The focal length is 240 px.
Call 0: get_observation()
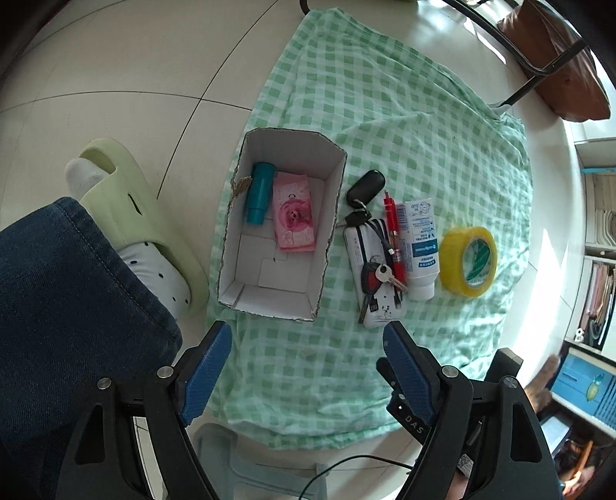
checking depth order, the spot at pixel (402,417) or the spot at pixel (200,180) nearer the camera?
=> spot at pixel (402,417)
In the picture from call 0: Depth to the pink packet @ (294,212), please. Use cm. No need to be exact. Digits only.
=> 28
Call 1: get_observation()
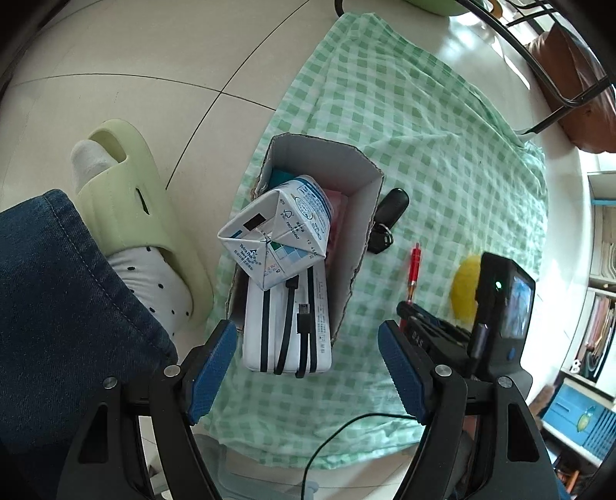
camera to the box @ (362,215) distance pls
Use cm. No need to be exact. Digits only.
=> 20
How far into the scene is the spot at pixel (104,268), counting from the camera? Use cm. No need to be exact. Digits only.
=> 10
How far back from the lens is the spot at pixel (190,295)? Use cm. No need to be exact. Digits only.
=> 25
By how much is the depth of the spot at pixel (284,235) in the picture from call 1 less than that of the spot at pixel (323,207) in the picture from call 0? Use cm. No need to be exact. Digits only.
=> 13
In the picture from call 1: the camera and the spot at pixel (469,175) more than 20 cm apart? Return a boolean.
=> True
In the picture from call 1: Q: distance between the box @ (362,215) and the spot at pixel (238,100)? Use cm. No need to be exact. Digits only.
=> 23
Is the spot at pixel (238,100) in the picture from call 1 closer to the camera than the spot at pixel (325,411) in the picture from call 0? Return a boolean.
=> True
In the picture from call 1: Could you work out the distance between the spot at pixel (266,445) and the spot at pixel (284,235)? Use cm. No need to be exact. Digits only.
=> 31
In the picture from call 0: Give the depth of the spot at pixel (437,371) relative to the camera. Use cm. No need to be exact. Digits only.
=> 7
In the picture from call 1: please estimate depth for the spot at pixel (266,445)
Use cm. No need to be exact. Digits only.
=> 26
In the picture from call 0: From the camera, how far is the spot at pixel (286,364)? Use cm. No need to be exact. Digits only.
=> 32
